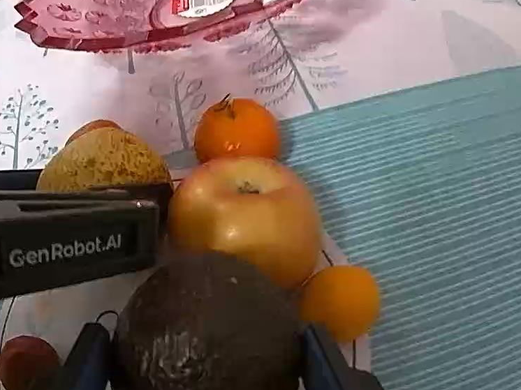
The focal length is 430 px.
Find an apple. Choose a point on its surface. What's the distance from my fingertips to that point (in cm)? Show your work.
Where the fingertips would meet: pixel (208, 337), depth ≈ 12.9 cm
Apple: pixel (251, 210), depth ≈ 15.9 cm
Forward = object depth - fingertip depth = 15.9 - 12.9 = 3.0 cm
Right of the fingertips ≈ 1.6 cm
Down from the fingertips ≈ -4.0 cm
Straight-line distance = sqrt(forward^2 + right^2 + down^2) = sqrt(3.0^2 + 1.6^2 + (-4.0)^2) = 5.2 cm
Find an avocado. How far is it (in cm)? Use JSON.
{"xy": [204, 365], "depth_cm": 10.2}
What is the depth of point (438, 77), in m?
0.229
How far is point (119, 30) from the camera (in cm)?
31.3
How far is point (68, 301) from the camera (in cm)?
22.6
